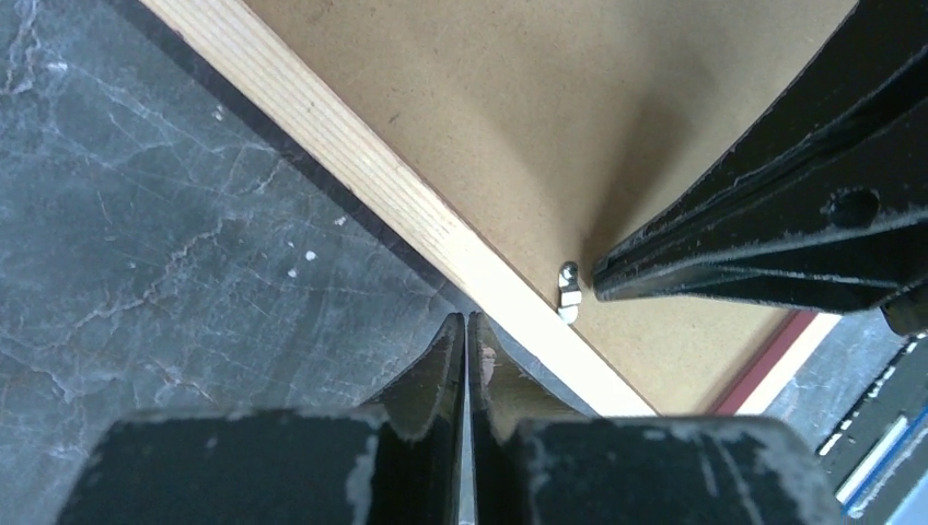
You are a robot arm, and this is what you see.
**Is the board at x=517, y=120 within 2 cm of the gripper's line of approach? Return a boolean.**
false

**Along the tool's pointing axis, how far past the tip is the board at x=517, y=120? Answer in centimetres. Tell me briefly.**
The board at x=517, y=120 is 4.4 cm ahead.

